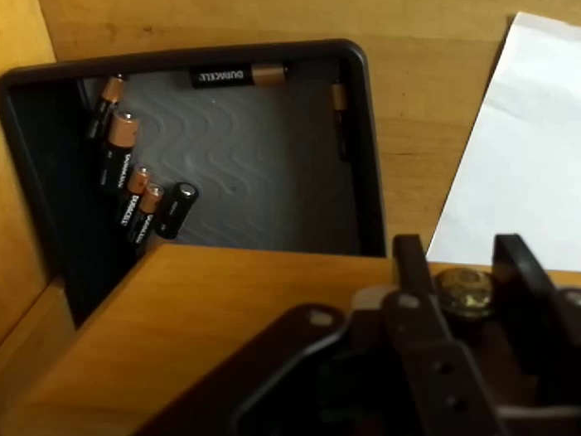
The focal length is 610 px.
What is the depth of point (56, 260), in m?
0.315
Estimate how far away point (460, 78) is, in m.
0.307
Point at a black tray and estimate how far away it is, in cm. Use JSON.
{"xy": [183, 54], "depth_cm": 26.0}
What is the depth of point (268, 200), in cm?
34.0
